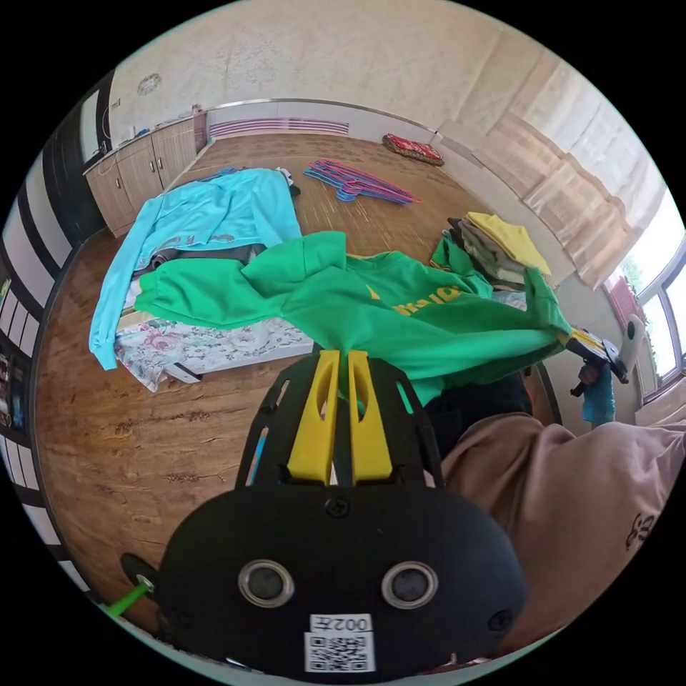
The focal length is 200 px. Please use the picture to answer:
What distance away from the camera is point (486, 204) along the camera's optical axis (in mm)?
1362

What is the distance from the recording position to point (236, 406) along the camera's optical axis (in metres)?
0.876

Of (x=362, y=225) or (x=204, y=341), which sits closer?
(x=204, y=341)

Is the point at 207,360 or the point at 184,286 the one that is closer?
the point at 184,286

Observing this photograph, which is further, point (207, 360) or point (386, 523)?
point (207, 360)

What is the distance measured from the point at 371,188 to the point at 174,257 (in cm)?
81.8

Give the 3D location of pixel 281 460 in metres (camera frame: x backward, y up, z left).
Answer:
(-0.063, -0.040, 0.023)

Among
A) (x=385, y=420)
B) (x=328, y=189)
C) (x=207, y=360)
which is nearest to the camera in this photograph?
(x=385, y=420)

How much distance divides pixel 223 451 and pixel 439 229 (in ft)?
4.800

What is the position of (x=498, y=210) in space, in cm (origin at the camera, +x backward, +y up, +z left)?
(-128.8, 128.7, -142.4)

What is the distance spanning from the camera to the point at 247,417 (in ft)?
2.849

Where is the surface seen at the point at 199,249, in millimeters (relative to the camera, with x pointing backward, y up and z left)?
(-417, 266, 392)

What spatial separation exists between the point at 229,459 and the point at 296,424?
1000 mm

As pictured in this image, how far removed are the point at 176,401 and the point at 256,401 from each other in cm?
45.7

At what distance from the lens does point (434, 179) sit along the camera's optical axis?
127.7cm

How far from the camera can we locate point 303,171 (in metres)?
0.803

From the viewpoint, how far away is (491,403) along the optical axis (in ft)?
1.043

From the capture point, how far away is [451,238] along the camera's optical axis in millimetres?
747

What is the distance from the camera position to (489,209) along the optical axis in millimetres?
1321

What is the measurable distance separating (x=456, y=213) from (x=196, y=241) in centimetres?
137.3

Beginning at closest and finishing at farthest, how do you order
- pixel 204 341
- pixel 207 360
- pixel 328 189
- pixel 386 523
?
pixel 386 523, pixel 204 341, pixel 207 360, pixel 328 189

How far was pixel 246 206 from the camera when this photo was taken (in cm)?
51.6

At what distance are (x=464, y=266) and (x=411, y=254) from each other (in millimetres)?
194
